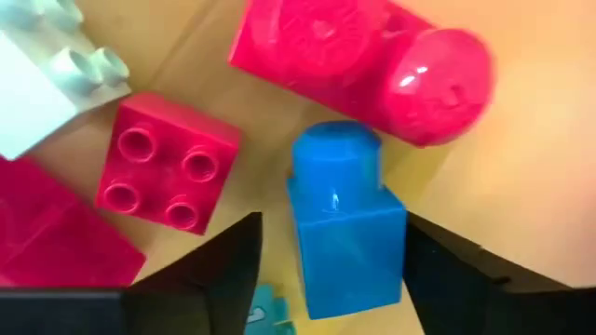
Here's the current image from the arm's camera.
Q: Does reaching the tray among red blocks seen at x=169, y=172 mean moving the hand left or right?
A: left
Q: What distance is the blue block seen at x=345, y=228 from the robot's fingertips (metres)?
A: 0.031
